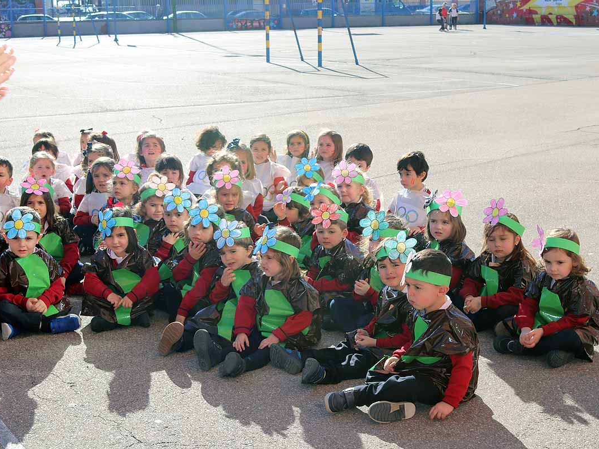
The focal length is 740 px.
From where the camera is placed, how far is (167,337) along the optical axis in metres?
5.06

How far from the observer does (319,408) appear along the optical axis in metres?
4.39

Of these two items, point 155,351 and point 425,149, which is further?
point 425,149

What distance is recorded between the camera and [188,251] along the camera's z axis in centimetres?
588

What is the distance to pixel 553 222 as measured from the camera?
26.6 feet

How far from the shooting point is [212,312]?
17.6ft

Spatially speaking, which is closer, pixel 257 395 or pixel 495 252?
pixel 257 395

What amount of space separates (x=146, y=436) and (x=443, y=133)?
10.5m

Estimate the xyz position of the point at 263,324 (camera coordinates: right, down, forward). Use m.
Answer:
(-0.25, 0.69, 5.15)

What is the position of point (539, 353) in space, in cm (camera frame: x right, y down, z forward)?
(161, 87, 498)

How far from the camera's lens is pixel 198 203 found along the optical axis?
579 centimetres

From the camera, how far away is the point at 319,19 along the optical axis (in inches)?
941

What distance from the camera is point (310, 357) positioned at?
4.86m

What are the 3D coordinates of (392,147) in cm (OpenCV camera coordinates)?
(154, -128, 1228)

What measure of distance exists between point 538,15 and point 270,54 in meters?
30.2

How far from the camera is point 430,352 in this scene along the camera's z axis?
14.0 feet

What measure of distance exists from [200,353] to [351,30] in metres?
45.1

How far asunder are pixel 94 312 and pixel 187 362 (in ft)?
3.30

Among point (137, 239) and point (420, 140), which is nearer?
point (137, 239)

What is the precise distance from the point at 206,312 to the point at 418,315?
5.54 ft

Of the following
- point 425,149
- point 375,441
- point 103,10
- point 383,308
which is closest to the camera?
point 375,441

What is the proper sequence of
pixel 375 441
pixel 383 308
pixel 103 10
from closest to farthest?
1. pixel 375 441
2. pixel 383 308
3. pixel 103 10

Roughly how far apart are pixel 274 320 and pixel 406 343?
0.95 metres
